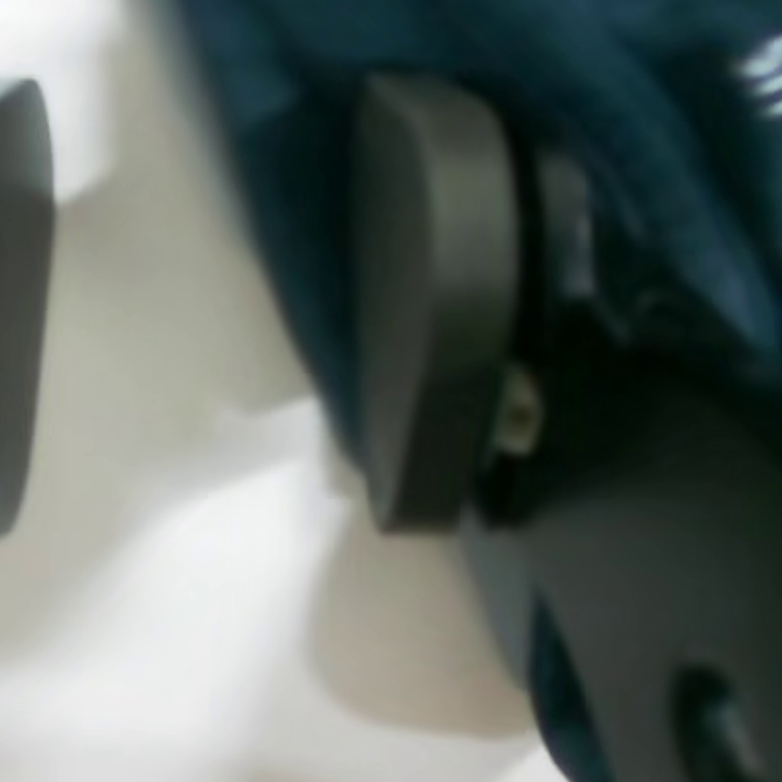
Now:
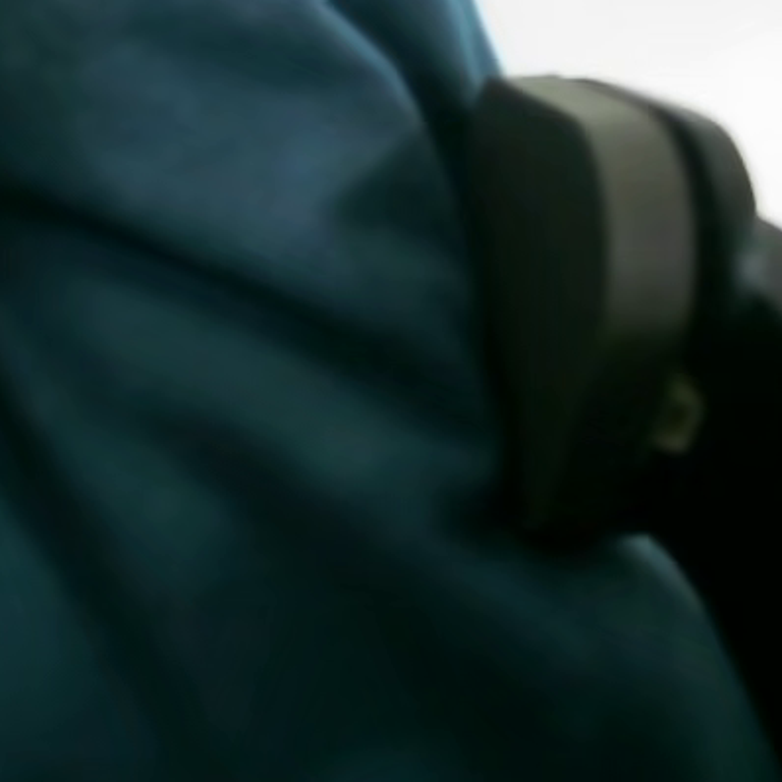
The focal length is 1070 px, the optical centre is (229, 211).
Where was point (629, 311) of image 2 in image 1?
moved
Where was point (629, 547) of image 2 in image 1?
moved
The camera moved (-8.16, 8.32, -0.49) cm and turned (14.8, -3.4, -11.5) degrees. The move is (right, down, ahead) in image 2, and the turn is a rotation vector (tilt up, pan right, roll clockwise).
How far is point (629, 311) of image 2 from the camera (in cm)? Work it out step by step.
Same point in image 1: it moved, so can't triangulate
Depth ≈ 7.3 cm
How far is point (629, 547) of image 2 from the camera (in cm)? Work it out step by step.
Same point in image 1: it moved, so can't triangulate
Depth ≈ 8.1 cm
